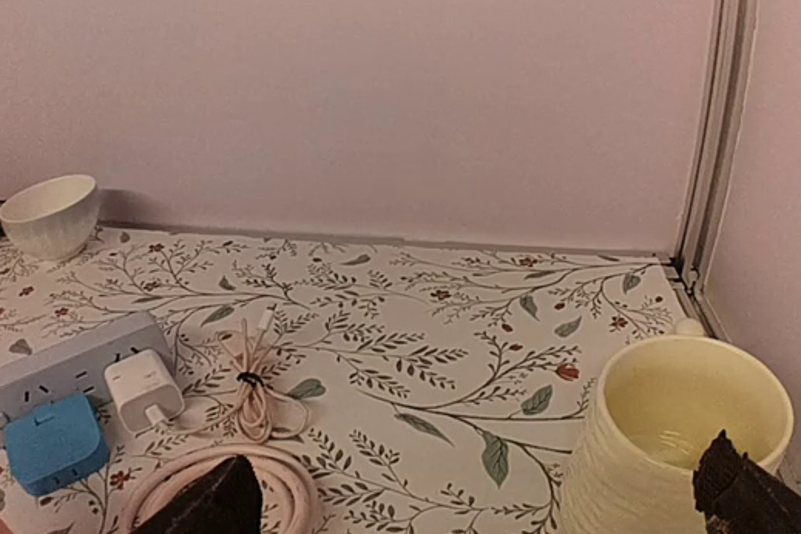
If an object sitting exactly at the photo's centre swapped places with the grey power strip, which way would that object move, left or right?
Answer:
left
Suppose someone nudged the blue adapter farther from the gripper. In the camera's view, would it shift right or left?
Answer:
left
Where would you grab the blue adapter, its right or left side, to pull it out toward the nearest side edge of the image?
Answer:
left
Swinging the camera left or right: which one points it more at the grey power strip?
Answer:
left
